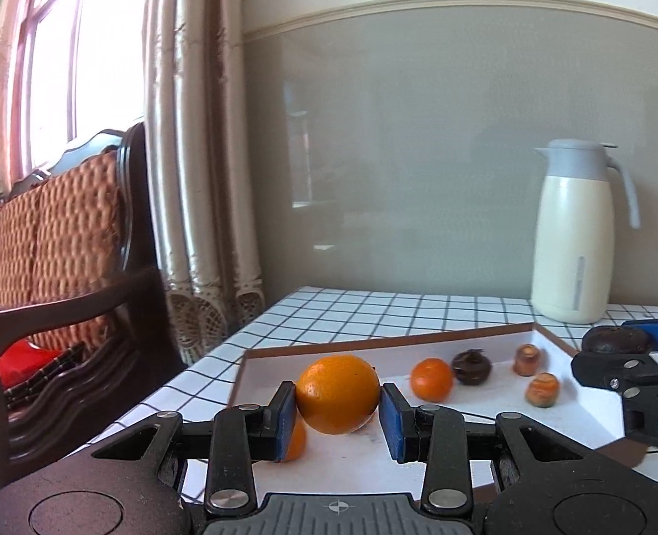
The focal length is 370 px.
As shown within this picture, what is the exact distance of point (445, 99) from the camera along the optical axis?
0.596 m

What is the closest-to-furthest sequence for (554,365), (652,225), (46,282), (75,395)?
(554,365) → (652,225) → (75,395) → (46,282)

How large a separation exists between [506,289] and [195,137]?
0.635 m

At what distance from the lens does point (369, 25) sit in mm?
610

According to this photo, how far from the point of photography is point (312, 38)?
0.655m

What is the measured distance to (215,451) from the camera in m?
0.076

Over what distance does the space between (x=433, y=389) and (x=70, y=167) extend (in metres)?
1.083

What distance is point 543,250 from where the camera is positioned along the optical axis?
49.5 centimetres

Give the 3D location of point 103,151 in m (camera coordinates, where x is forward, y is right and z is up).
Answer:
(0.773, -0.560, 0.302)

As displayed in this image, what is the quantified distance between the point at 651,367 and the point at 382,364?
0.957 ft

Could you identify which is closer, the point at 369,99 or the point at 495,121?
the point at 495,121

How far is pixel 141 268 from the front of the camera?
2.382 feet

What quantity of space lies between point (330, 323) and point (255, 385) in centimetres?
20.8

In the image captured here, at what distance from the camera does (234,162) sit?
67.6 centimetres

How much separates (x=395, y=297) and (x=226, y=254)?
0.336 meters

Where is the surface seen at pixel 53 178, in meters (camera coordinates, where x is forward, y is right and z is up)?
(0.868, -0.819, 0.286)

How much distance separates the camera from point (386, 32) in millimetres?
603

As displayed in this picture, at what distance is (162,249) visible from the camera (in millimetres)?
689

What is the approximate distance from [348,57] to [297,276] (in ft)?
1.505

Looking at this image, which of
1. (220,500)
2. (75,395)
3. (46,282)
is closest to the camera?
(220,500)

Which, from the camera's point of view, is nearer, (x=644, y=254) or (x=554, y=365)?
(x=554, y=365)

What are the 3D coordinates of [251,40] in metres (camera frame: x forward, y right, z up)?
(0.700, -0.172, 0.504)

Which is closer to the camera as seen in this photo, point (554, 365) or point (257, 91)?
point (554, 365)
